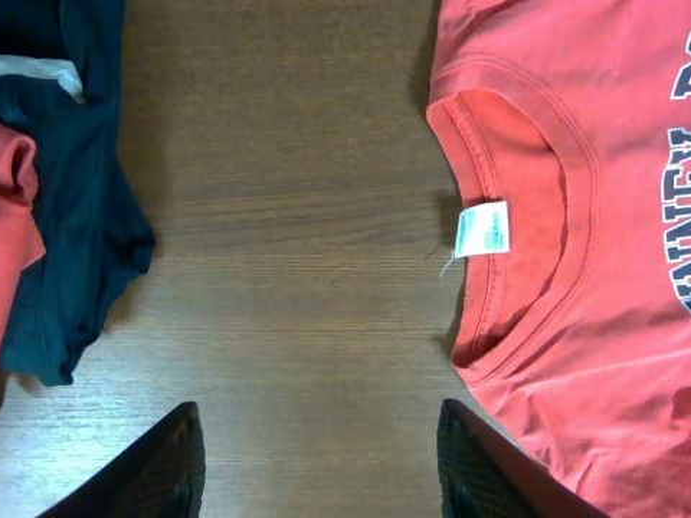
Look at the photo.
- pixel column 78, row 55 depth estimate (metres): 0.253
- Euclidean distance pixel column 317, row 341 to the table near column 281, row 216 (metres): 0.091
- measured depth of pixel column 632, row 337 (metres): 0.323
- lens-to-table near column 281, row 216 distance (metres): 0.306
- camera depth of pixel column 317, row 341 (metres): 0.328
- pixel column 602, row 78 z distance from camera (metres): 0.284
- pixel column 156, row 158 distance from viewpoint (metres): 0.298
